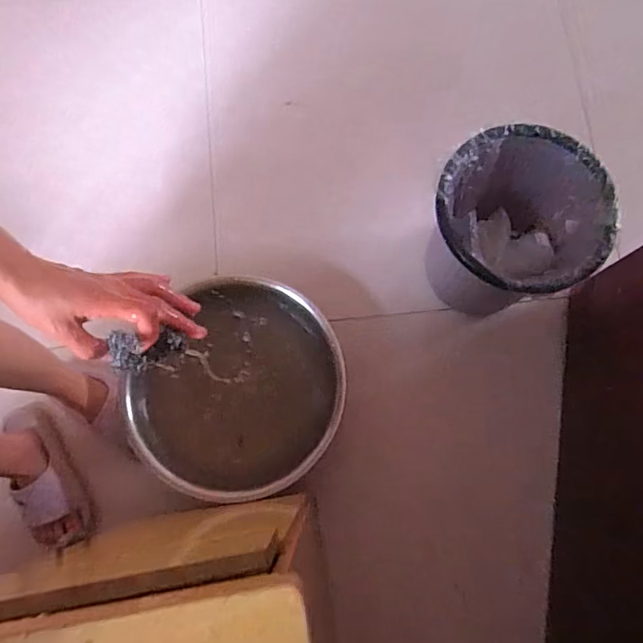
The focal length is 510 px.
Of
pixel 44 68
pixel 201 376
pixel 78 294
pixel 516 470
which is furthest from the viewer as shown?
pixel 44 68

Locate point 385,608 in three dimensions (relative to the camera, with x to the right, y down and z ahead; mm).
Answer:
(128, 576, 1034)

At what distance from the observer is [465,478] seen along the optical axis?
3.604 feet

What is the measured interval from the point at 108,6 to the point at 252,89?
0.406 metres

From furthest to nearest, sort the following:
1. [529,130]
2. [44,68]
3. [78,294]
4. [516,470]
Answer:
[44,68] > [516,470] > [529,130] > [78,294]

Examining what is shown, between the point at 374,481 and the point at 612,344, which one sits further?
the point at 374,481

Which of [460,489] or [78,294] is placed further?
[460,489]

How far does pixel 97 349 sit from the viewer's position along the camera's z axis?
1.378 feet

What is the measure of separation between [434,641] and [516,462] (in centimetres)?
37.7

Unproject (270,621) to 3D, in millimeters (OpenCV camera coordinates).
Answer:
(-26, 153, 262)

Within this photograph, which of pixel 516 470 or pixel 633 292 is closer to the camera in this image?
pixel 633 292

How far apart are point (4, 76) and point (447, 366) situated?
3.888 feet

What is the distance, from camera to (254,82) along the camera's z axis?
3.678 ft

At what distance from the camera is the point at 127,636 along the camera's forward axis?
0.857 ft

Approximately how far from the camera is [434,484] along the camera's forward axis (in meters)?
1.109

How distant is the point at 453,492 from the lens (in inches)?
43.14

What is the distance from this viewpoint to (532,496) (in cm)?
104.0

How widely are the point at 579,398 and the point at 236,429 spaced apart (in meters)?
0.678

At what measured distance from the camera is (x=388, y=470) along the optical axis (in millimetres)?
1109

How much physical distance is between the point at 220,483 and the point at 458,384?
1.727ft

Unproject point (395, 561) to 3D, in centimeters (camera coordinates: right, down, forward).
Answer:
(15.5, 50.2, 107.8)

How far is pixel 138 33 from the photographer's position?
3.811ft

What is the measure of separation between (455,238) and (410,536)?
2.149 ft
